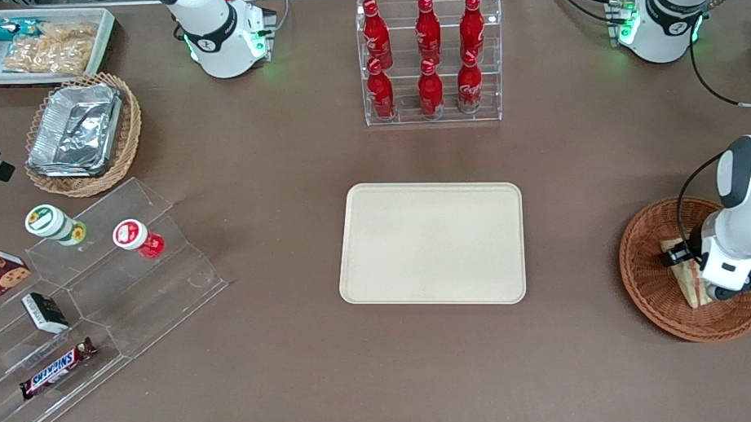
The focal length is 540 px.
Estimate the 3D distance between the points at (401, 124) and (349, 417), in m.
0.633
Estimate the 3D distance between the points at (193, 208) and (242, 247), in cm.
15.3
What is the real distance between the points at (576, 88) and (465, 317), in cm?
59.1
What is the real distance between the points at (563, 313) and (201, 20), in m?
0.970
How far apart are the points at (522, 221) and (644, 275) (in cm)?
26.1
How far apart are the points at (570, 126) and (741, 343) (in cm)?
55.4
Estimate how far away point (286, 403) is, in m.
1.012
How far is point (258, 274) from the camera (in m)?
1.112
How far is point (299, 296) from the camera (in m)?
1.091
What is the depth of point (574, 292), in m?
1.068
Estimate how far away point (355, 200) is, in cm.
116.4
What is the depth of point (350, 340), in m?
1.054
